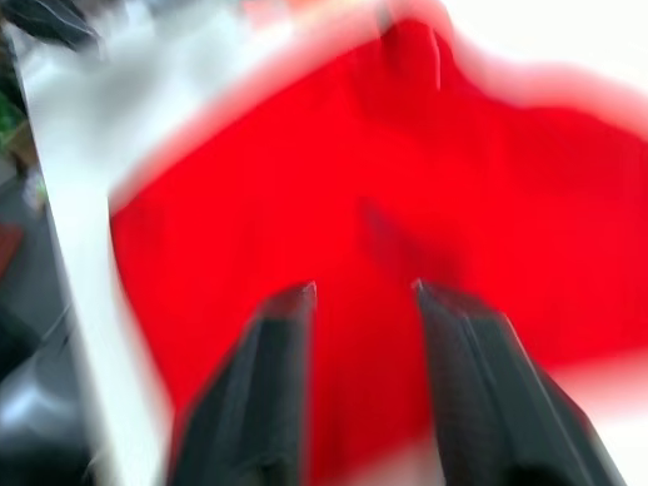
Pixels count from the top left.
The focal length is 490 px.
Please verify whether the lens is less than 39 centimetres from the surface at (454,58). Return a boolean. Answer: True
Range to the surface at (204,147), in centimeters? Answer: ~28.0 centimetres
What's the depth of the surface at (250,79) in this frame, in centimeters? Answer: ~32.6 centimetres
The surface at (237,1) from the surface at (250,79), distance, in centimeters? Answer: ~12.3 centimetres
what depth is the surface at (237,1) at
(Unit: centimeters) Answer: ~40.6 centimetres
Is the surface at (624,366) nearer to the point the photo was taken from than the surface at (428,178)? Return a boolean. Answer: True
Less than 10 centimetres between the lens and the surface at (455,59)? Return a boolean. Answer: False
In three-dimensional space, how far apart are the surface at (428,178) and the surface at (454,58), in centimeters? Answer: ~8.7 centimetres
